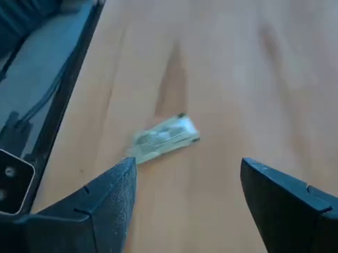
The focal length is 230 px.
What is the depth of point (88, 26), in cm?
36.6
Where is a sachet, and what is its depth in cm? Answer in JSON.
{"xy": [162, 138], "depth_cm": 20.3}
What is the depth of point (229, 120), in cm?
20.8
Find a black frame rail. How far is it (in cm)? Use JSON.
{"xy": [60, 107], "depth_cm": 26.9}
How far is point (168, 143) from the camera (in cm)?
20.0
